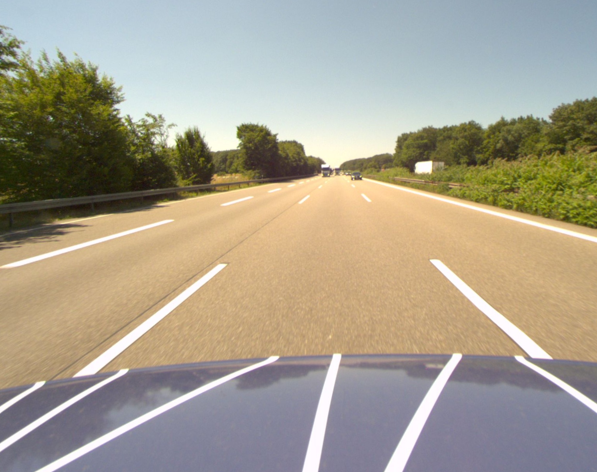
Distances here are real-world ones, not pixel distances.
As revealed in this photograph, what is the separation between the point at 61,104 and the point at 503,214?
20206 millimetres

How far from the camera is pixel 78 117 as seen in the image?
18.4 m

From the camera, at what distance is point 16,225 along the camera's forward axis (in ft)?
46.9

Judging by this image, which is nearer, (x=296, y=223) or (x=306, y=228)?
(x=306, y=228)

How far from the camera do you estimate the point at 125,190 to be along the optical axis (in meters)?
20.2

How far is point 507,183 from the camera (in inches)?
528

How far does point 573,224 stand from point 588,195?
0.94m

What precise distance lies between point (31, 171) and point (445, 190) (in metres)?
21.2

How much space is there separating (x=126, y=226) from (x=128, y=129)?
42.6ft

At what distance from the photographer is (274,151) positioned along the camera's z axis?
59380 mm

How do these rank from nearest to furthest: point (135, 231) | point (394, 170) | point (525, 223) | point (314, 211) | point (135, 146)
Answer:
point (525, 223)
point (135, 231)
point (314, 211)
point (135, 146)
point (394, 170)

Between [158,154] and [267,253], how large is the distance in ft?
63.1

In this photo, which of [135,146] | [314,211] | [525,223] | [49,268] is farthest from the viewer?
[135,146]

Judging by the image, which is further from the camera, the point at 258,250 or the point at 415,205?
the point at 415,205

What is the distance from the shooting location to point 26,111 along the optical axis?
15.1m

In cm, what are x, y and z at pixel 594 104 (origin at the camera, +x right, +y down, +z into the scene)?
(6571, -2852, 6799)

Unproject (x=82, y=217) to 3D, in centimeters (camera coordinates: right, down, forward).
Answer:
(-872, -89, 1573)

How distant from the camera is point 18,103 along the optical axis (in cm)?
1506

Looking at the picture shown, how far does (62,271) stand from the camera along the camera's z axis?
7.17 meters

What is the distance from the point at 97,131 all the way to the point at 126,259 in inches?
493

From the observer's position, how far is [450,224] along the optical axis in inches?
392

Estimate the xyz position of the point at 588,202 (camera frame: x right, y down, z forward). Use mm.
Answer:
(7774, -849, 8660)

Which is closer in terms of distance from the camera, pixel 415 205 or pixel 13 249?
pixel 13 249
